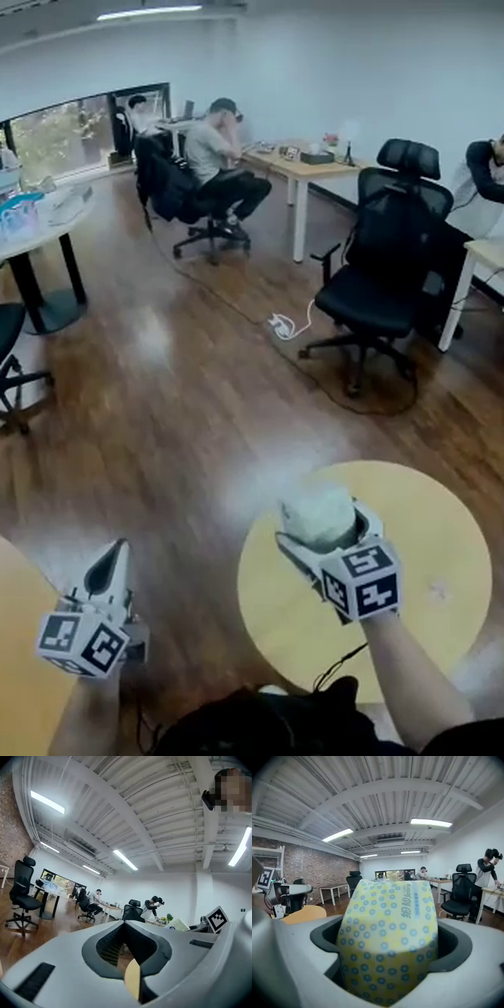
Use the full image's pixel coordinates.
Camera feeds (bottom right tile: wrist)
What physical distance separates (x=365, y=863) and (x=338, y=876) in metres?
2.60

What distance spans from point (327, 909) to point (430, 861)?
5.92m

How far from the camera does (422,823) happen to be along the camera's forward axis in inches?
53.35

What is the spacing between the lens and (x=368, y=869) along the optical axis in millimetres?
5973

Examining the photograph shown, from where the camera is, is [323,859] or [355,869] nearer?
[323,859]

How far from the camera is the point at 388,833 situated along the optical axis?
3.02m

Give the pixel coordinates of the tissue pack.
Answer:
(387, 938)

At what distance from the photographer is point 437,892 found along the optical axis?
289.1 centimetres

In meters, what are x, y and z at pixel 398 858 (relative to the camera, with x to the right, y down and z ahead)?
(1.481, -1.769, 5.325)

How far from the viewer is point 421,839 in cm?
342.0

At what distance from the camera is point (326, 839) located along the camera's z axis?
1.95 metres

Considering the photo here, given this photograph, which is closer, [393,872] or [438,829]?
[438,829]

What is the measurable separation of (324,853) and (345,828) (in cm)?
152.5

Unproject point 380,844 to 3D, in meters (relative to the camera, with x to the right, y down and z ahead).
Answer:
(0.085, -1.844, 3.471)

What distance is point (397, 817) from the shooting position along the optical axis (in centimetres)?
189.6

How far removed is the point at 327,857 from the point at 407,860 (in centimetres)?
503.8

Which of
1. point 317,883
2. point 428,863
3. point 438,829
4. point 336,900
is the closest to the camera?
point 438,829

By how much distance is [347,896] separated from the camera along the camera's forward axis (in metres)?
3.82
